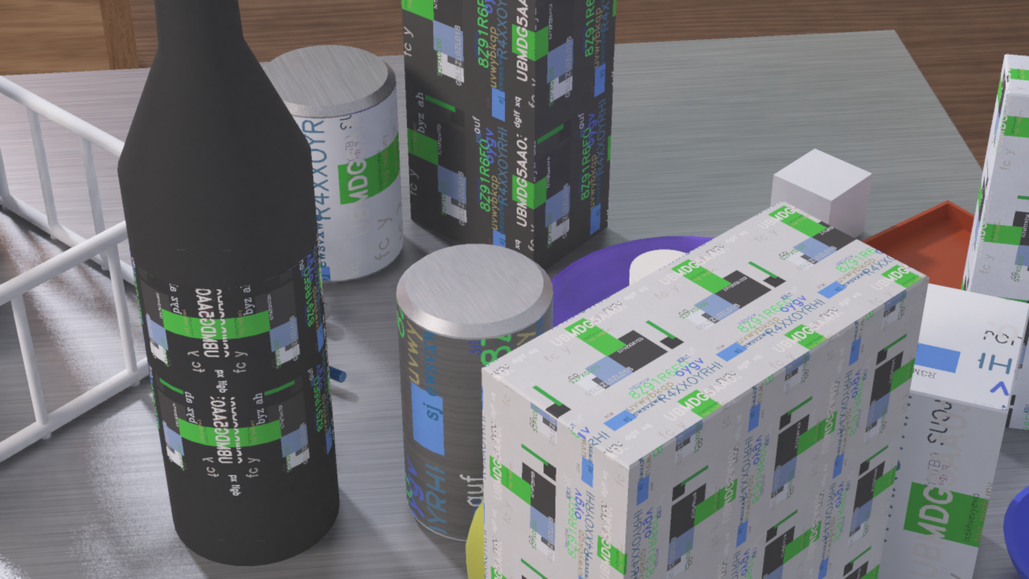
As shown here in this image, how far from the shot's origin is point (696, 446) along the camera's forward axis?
52.2cm

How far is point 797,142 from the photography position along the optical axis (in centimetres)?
104.9

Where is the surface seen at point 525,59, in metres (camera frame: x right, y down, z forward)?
(0.005, -0.115, 0.857)

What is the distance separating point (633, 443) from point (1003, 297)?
0.339m

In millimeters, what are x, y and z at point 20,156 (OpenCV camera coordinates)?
(-299, -80, 1036)

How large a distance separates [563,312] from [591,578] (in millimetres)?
348

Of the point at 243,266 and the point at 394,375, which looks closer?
the point at 243,266

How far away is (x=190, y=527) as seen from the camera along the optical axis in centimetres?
75.3

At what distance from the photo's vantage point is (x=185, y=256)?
65.9 cm

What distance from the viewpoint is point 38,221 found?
0.964 m

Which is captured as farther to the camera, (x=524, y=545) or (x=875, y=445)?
(x=875, y=445)

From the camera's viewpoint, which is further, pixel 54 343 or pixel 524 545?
pixel 54 343

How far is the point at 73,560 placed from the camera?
29.82 inches

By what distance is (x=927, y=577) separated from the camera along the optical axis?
2.291ft

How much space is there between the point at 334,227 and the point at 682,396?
1.340 ft

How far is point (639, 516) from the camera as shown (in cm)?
51.7

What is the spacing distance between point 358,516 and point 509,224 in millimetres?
211
